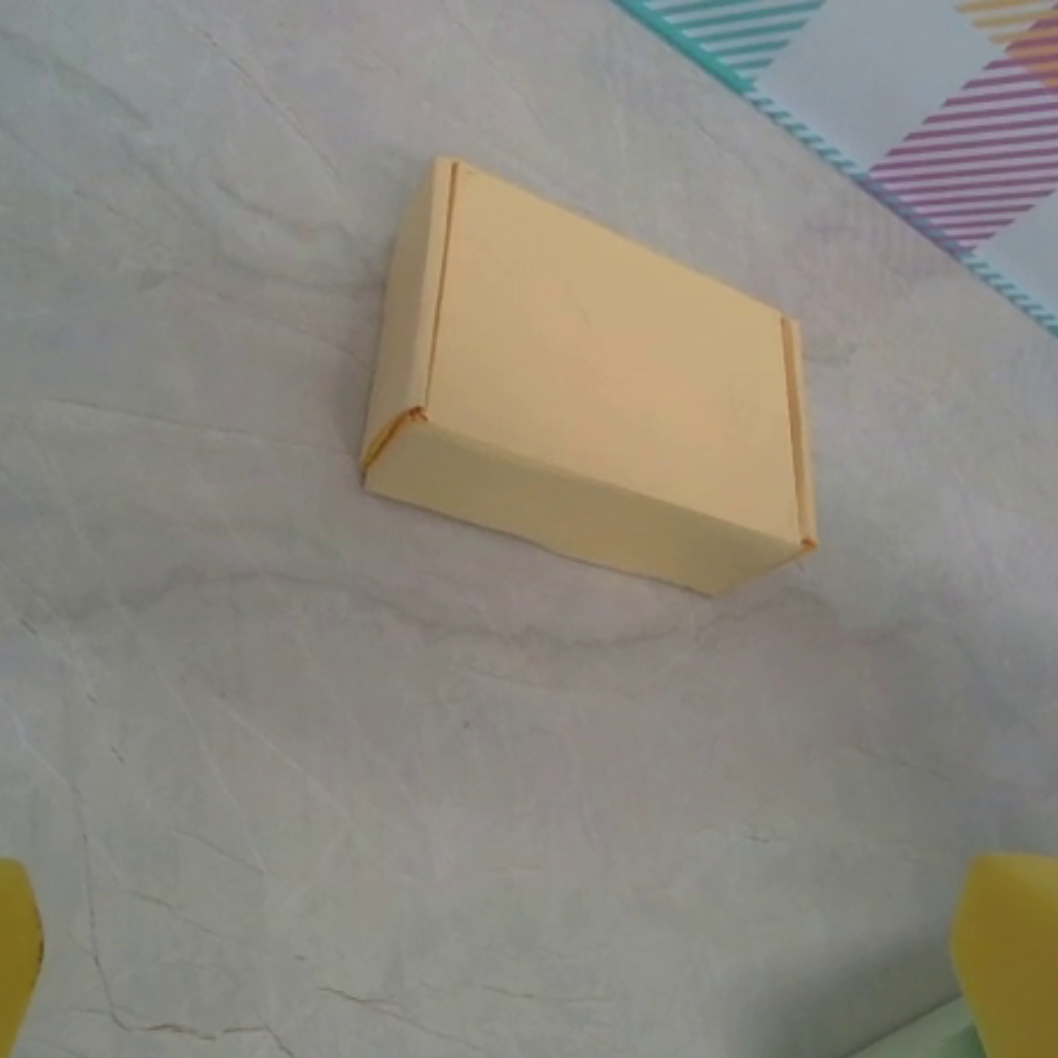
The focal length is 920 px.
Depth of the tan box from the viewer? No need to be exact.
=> 288 mm
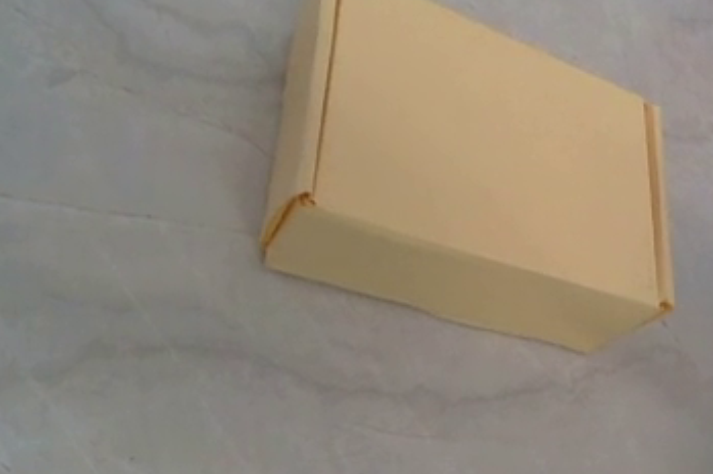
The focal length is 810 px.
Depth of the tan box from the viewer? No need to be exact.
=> 283 mm
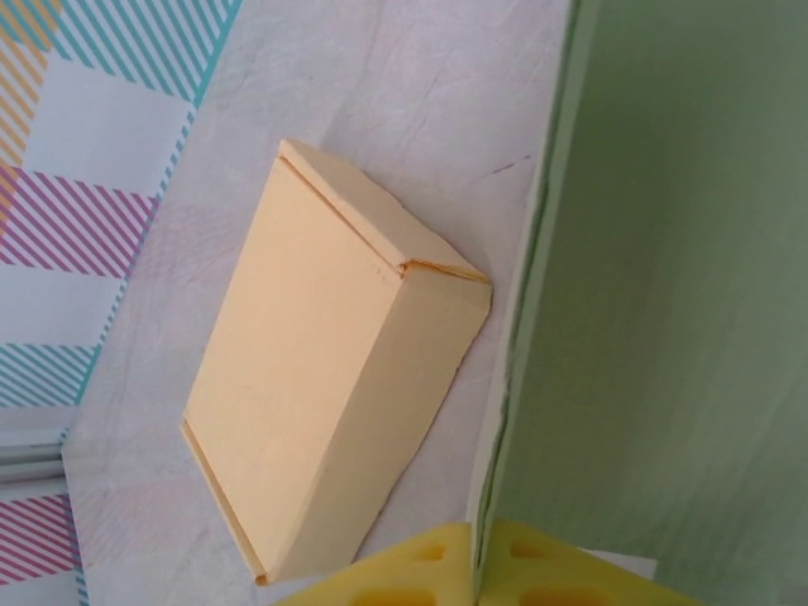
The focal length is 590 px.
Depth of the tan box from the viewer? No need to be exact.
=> 204 mm
